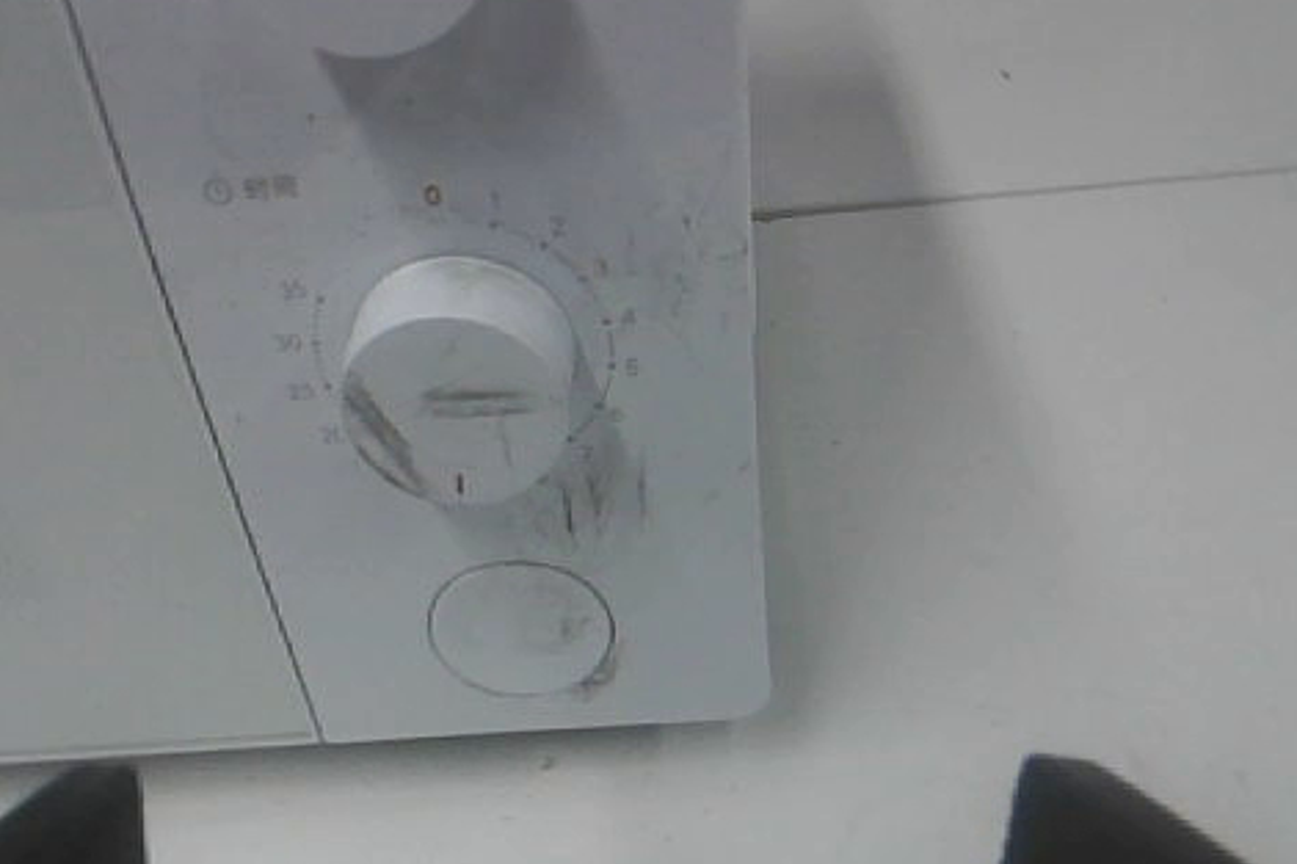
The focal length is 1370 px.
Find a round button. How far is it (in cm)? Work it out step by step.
Pixel: (520, 630)
Edges: (431, 630), (614, 630)
Size in pixels = 614 - 431 = 183 px
True size ~ 3.5 cm
Distance = focal length * true size / size in pixels = 1370 * 3.5 / 183 = 26.2 cm
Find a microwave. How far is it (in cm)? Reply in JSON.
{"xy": [224, 291], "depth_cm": 21.8}
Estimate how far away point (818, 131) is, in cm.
52.7
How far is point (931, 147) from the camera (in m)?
0.507
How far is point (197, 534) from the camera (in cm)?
25.0
